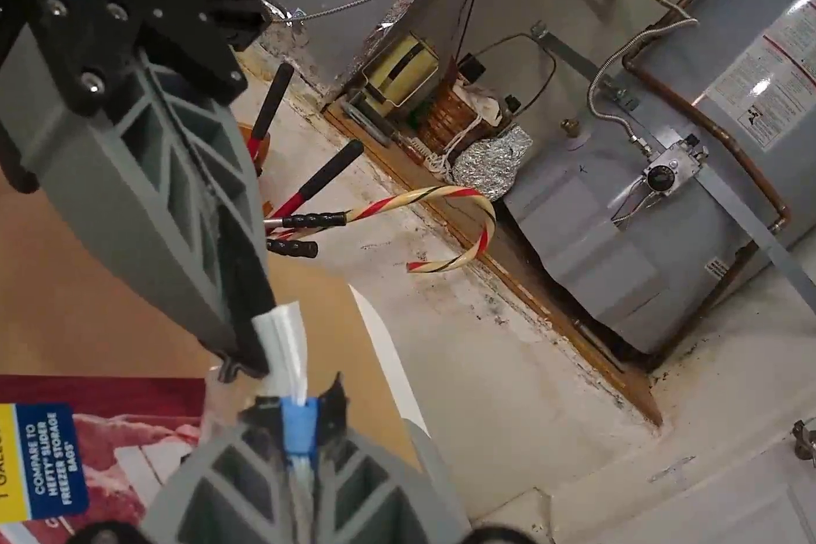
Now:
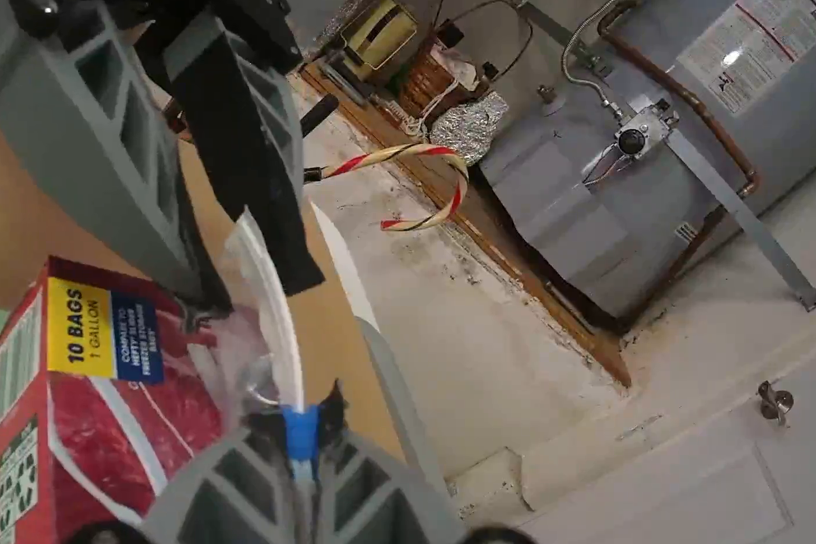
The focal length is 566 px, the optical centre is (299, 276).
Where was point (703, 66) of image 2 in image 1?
[731, 99]
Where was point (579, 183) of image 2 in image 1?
[607, 220]
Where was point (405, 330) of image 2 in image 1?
[430, 369]
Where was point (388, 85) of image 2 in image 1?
[409, 121]
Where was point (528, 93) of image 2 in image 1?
[552, 126]
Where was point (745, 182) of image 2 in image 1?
[777, 217]
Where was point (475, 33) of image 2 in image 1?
[497, 67]
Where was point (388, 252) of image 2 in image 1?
[413, 292]
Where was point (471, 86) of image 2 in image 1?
[494, 121]
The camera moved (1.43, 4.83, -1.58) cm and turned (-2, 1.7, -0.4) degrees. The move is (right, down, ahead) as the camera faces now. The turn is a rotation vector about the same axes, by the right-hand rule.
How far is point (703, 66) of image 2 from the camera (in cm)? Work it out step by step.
Same point in image 1: (731, 99)
Lens distortion: too large to triangulate
Estimated depth ≈ 113.7 cm
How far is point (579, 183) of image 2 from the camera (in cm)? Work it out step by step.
Same point in image 1: (607, 220)
Lens distortion: too large to triangulate
Estimated depth ≈ 126.1 cm
